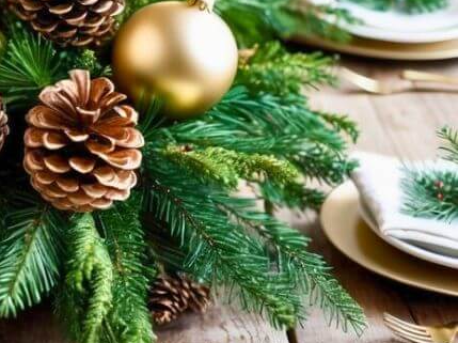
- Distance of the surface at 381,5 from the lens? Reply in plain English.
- About 7.9 feet.
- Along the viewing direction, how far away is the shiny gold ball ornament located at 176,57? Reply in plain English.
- 6.1 feet or so.
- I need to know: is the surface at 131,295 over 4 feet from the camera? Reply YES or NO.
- YES
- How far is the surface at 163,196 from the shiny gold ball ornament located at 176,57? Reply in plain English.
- My estimate is 0.4 feet.
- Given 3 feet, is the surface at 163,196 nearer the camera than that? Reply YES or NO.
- NO
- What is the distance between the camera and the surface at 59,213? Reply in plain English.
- Roughly 6.0 feet from the viewpoint.
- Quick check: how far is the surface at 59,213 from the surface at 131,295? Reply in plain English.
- Around 0.3 feet, point to point.
